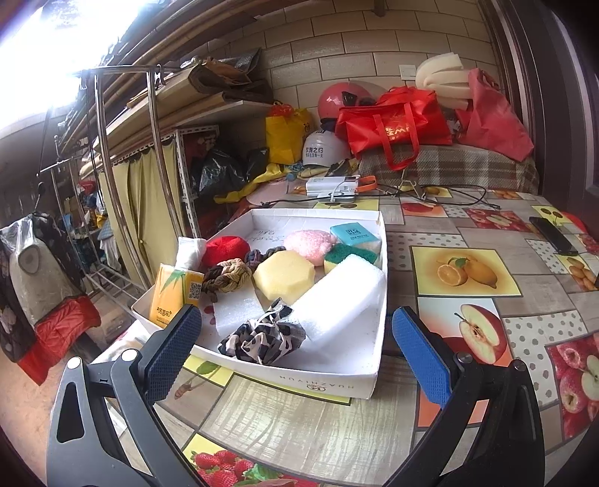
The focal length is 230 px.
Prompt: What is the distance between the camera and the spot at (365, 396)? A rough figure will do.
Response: 14 cm.

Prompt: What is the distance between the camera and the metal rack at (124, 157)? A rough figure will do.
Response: 102 cm.

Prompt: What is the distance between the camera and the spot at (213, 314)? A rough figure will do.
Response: 24 cm.

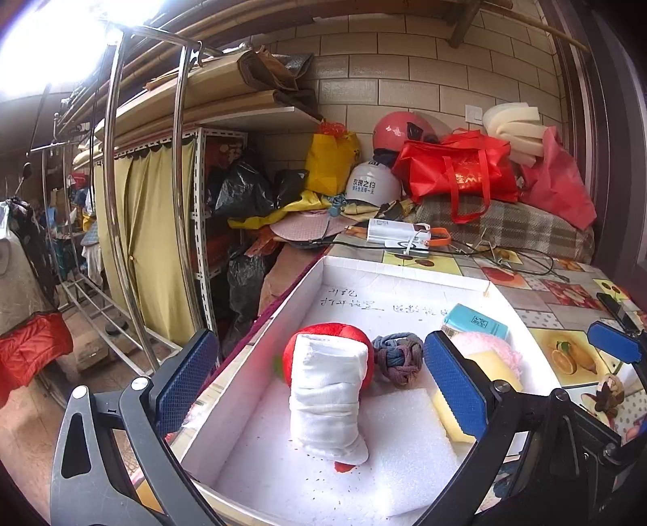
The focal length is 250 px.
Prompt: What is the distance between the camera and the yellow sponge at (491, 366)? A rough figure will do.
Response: 13 cm.

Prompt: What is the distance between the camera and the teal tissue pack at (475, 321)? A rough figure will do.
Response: 22 cm.

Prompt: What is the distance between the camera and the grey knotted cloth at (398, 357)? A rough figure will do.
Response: 17 cm.

